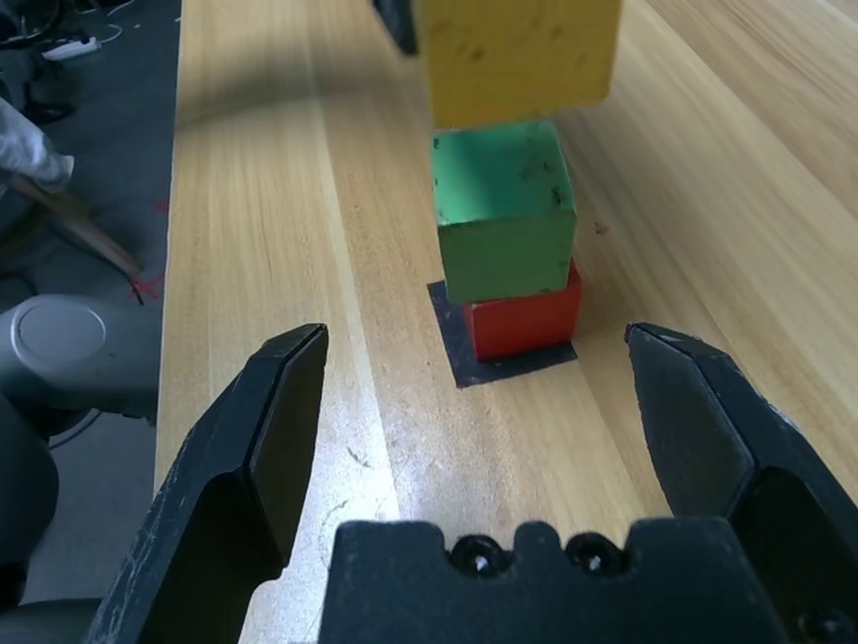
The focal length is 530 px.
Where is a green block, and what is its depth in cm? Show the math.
Pixel: (504, 200)
Opposite edges: (437, 219), (573, 203)
Size in the image = √((573 - 437)² + (219 - 203)²) = 137 px
Physical size ≈ 3.8 cm
Depth = focal length · physical size / size in the image = 530 · 3.8 / 137 = 14.7 cm
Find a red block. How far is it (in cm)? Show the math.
Pixel: (516, 325)
Opposite edges: (472, 341), (580, 297)
Size in the image = √((580 - 472)² + (341 - 297)²) = 117 px
Physical size ≈ 4.2 cm
Depth = focal length · physical size / size in the image = 530 · 4.2 / 117 = 19.0 cm
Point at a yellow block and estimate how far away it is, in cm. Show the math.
Pixel: (502, 59)
Opposite edges: (425, 64), (611, 64)
Size in the image = 611 - 425 = 186 px
Physical size ≈ 3.9 cm
Depth = focal length · physical size / size in the image = 530 · 3.9 / 186 = 11.1 cm
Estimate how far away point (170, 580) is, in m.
0.066
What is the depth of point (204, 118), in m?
0.324
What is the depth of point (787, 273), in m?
0.214
